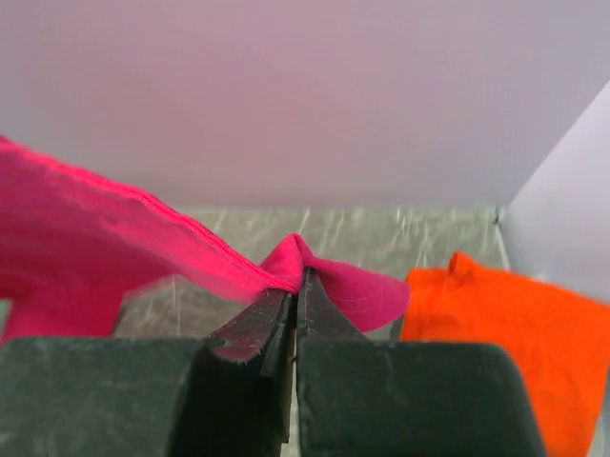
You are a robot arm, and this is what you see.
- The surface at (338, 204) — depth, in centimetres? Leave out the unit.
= 66.8
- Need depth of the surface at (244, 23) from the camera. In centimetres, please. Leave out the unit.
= 37.9
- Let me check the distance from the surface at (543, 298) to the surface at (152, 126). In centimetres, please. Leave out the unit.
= 53.5
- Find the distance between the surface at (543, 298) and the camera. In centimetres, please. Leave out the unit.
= 42.4
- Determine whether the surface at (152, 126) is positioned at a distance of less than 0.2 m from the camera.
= no
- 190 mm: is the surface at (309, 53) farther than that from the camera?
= yes
